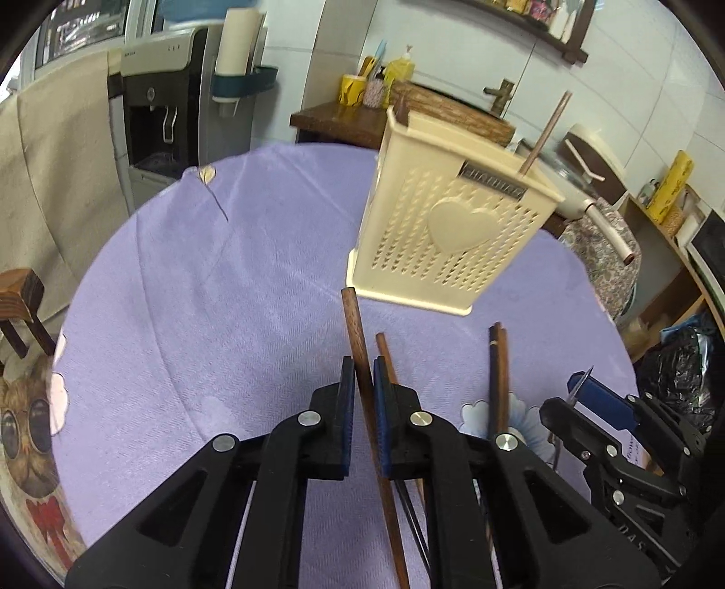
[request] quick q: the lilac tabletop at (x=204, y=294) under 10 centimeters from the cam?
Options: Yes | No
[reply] No
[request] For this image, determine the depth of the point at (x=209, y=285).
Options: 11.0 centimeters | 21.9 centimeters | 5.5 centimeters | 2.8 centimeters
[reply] 21.9 centimeters
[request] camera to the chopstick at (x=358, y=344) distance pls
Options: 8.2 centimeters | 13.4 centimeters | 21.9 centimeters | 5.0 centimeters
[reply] 13.4 centimeters
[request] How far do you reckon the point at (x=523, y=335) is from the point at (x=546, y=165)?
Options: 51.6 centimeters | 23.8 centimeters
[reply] 51.6 centimeters
